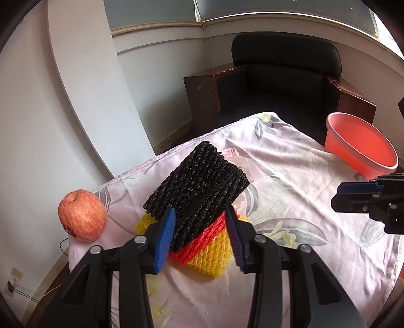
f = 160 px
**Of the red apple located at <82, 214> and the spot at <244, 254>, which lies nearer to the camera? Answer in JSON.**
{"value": "spot at <244, 254>"}

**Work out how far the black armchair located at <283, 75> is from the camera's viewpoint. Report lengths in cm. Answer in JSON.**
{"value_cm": 76.8}

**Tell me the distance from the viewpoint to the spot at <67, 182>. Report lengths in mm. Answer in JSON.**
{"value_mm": 576}

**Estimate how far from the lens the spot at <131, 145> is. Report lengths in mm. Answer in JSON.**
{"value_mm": 730}

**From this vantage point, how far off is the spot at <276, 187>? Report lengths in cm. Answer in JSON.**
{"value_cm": 21.0}

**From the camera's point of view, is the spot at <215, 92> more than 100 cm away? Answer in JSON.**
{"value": false}

